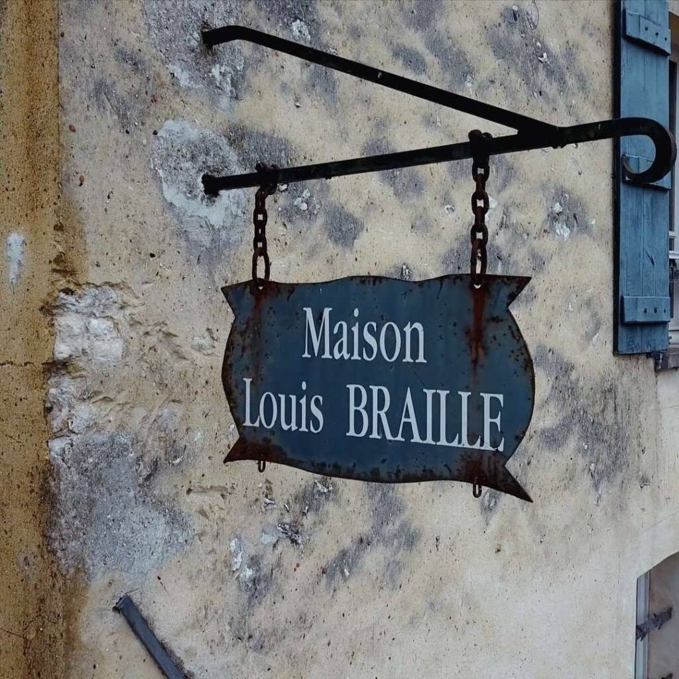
The camera is separated from the horizontal metal bar near column 467, row 152 by 8.2 feet.
